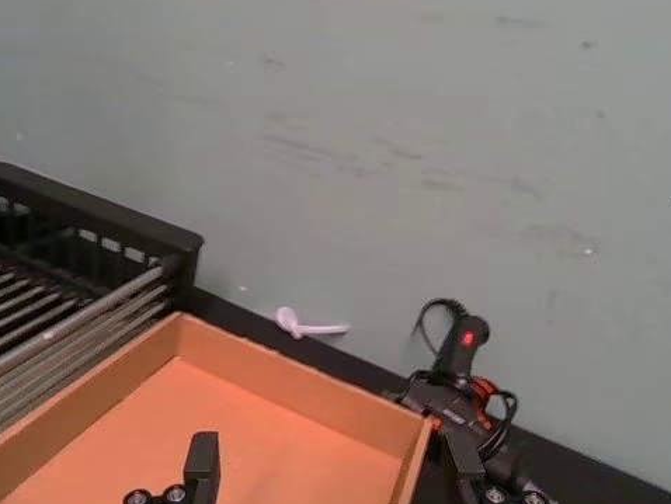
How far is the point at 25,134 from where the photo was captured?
1.871 feet

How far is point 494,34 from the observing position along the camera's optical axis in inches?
15.38

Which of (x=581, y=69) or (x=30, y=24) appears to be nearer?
(x=581, y=69)

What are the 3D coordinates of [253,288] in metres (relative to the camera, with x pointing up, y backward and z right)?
(-0.035, -0.522, -0.078)

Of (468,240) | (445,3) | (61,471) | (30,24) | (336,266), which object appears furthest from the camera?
(30,24)

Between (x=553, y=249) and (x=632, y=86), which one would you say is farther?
(x=553, y=249)

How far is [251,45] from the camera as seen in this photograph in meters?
0.46

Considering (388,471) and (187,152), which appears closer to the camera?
(388,471)

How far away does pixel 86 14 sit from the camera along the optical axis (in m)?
0.50

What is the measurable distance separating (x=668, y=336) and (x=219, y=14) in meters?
0.42

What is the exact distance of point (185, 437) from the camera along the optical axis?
1.147 feet

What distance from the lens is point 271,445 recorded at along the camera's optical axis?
1.189 feet

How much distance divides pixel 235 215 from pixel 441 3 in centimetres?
24.3

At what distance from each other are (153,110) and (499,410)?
15.82 inches

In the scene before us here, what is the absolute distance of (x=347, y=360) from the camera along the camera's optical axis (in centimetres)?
48.2

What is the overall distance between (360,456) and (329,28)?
12.44 inches

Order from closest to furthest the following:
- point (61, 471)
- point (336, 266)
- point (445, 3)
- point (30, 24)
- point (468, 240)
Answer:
point (61, 471) < point (445, 3) < point (468, 240) < point (336, 266) < point (30, 24)

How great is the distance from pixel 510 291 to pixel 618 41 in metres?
0.18

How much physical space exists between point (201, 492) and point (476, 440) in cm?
26.5

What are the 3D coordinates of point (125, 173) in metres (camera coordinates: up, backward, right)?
(0.077, -0.538, -0.206)

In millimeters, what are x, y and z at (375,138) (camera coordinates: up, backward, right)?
(89, -440, 31)

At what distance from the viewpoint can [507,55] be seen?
1.284 feet

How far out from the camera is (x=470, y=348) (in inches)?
16.36
